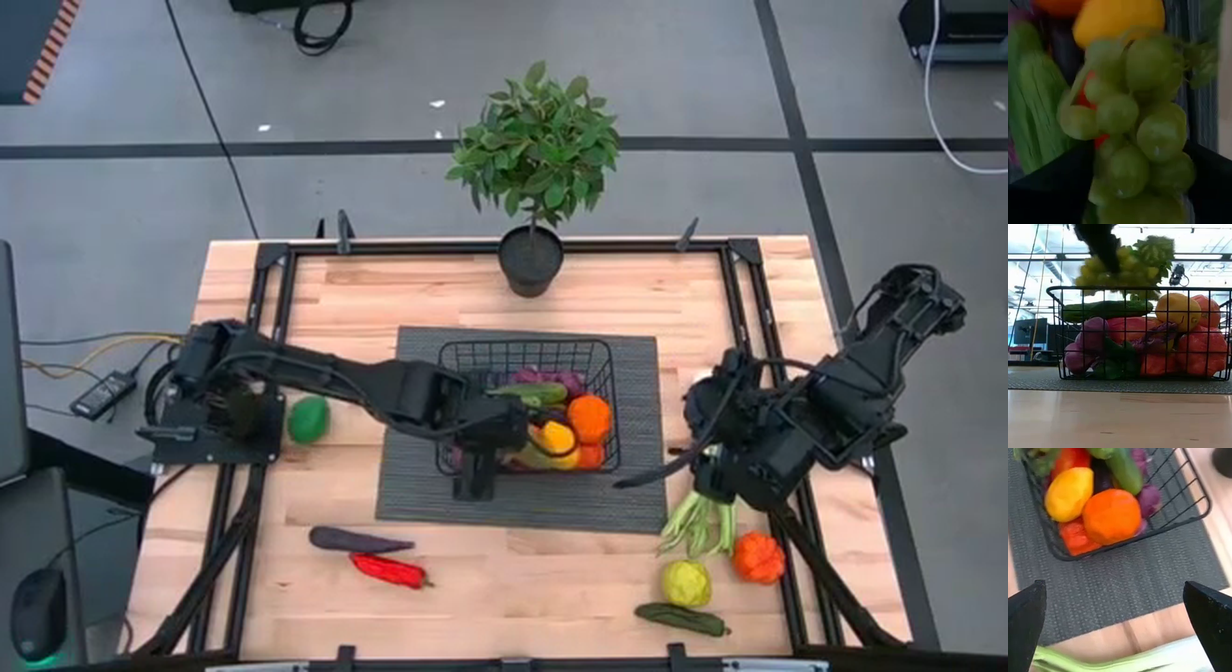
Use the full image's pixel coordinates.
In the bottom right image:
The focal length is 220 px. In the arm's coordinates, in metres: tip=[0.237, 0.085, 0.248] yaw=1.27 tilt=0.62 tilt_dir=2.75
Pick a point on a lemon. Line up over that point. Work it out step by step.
Lemon: pixel (1069, 493)
Where the gripper would land: (1094, 602)
Offset right in the image ≈ -0.039 m
Offset up in the image ≈ 0.128 m
Image right, in the arm's axes = (cos(yaw), sin(yaw)) = (cos(1.27), sin(1.27)) = (0.296, 0.955)
Image up, in the arm's axes = (-sin(yaw), cos(yaw)) = (-0.955, 0.296)
Move = offset right * image right + offset up * image up = -0.039 * (0.296, 0.955) + 0.128 * (-0.955, 0.296) = (-0.134, 0.001) m
New position = tip + move = (0.237, 0.085) + (-0.134, 0.001) = (0.103, 0.086) m
Distance to move = sqrt((-0.134)^2 + 0.001^2) = 0.134 m
Lined up already (within 0.02 m)? 0.134 >= 0.02, so no
